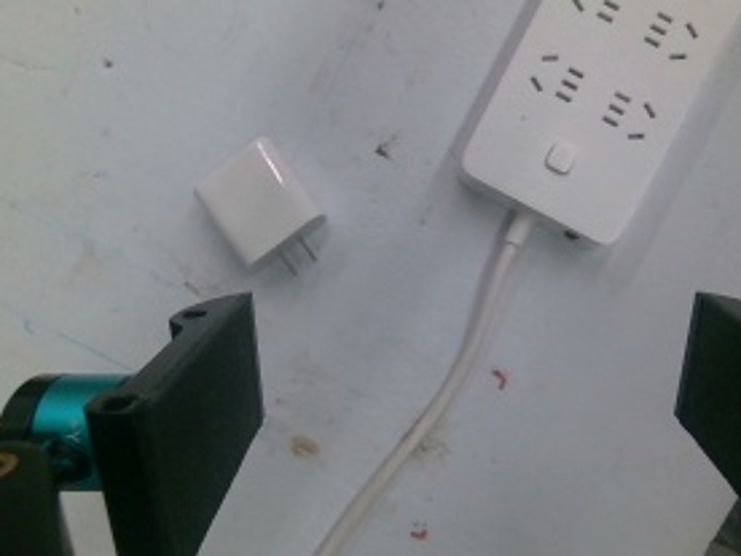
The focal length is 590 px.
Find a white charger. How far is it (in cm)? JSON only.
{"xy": [253, 197], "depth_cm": 28.7}
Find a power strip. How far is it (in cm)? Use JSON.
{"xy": [610, 60], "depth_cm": 27.5}
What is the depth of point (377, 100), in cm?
30.8
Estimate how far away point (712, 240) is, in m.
0.307
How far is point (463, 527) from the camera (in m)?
0.318
